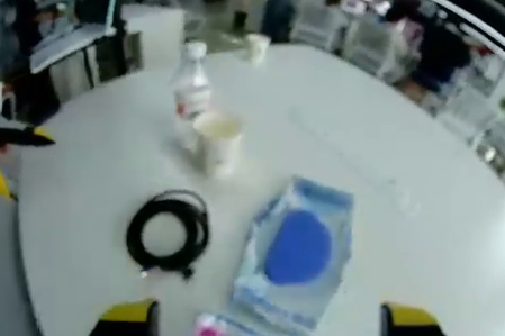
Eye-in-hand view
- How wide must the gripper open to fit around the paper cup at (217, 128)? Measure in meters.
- 0.060 meters
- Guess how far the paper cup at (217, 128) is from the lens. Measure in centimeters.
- 31.4 centimeters
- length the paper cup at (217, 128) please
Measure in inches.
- 3.9 inches
